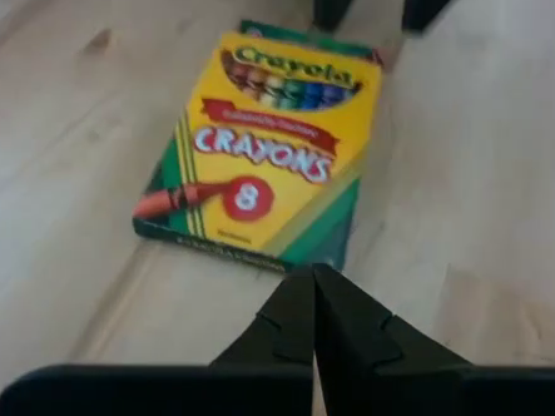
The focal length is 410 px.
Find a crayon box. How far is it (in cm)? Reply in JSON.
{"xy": [251, 197], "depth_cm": 12.3}
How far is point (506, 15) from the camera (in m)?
0.210
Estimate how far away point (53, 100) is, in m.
0.166
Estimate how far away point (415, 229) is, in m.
0.148
